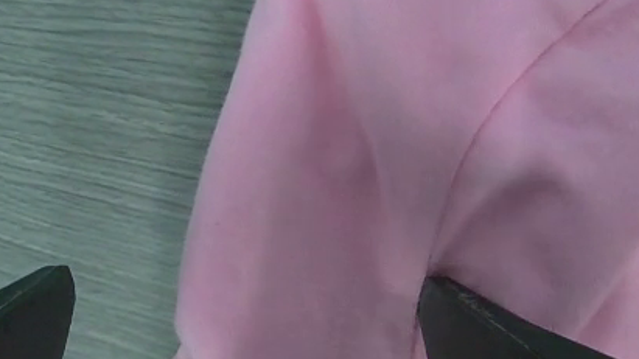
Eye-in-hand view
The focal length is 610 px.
**Question:** What's the fingertip-to-target distance if the target is the pink cloth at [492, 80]?
1: 6.4 in 2: 2.9 in
**Answer:** 2

